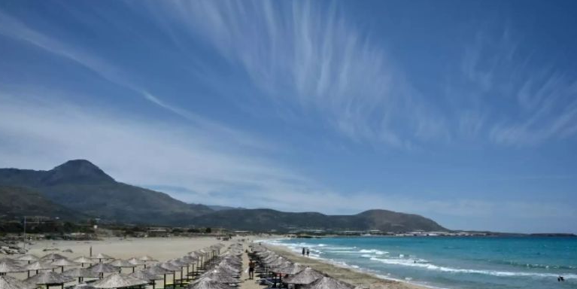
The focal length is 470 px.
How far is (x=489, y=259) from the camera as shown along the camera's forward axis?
57857mm

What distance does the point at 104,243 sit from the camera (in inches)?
2671

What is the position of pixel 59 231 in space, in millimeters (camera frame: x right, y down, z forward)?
(-38936, 14743, 78659)

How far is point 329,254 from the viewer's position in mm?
64721

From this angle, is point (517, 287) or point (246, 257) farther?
point (246, 257)

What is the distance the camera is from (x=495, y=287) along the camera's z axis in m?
29.0

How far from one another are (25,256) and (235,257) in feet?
43.9

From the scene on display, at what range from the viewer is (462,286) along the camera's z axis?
2983 centimetres

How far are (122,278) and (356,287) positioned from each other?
872cm

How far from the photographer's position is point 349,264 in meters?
46.6

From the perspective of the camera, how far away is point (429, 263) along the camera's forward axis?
167ft

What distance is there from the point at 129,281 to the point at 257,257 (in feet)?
70.1

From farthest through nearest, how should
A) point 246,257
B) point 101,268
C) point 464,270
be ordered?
point 246,257 → point 464,270 → point 101,268

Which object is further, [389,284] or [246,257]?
[246,257]

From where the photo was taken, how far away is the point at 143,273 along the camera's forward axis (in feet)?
63.1

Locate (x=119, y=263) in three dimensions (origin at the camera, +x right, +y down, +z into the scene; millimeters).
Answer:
(-9636, 6774, 26558)

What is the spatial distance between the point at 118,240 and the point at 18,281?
62883 mm

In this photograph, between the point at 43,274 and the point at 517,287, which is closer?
the point at 43,274

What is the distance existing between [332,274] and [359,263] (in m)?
15.1

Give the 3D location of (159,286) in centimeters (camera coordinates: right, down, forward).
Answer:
(-701, 772, 2533)

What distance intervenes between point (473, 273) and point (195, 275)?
2253 cm

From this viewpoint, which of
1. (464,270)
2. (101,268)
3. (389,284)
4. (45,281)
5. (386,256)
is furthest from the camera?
(386,256)

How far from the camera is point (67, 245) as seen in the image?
188ft
